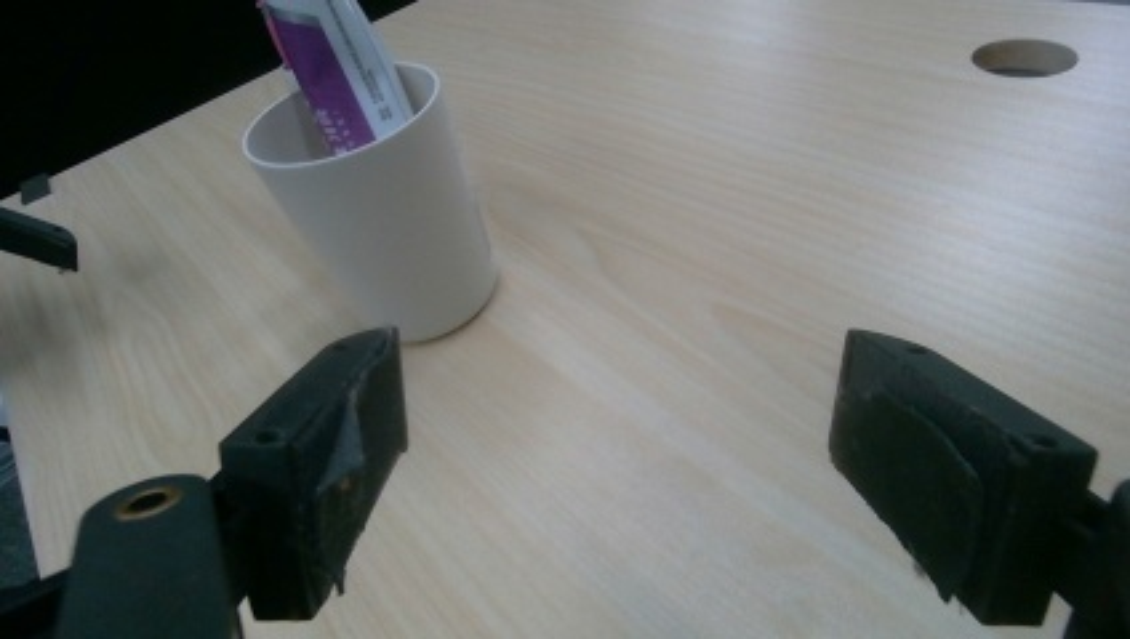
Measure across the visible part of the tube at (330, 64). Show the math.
Physical span ~ 3.5 cm
Endpoints: (297, 82), (377, 40)
Span in pixels = sqrt((377 - 297)**2 + (82 - 40)**2) = 90 px
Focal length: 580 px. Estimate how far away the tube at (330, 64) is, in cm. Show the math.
Distance from the camera = focal length * physical span / span in pixels = 580 * 3.5 / 90 = 22.6 cm
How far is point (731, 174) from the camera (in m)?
0.303
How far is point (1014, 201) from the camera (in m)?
0.251
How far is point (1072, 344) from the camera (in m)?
0.199
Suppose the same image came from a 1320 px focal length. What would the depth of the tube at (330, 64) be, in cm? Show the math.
Distance from the camera = focal length * physical span / span in pixels = 1320 * 3.5 / 90 = 51.3 cm
